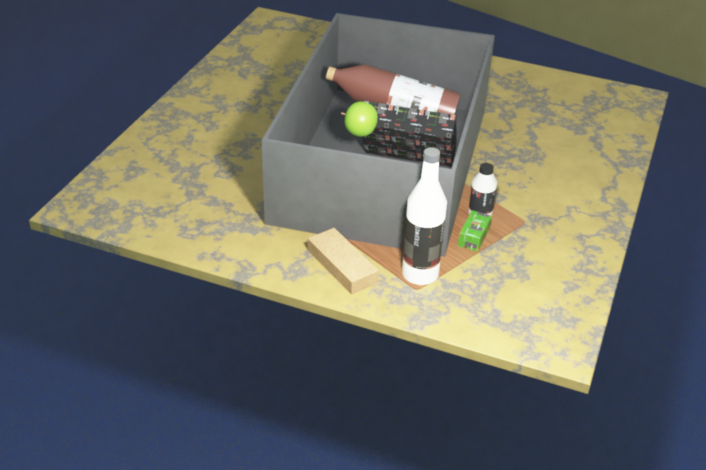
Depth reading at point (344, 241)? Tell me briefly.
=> 2.02 m from the camera.
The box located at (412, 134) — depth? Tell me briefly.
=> Depth: 2.17 m.
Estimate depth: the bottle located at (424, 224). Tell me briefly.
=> Maybe 1.87 m.
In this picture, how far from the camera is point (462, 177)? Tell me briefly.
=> I'd say 2.12 m.
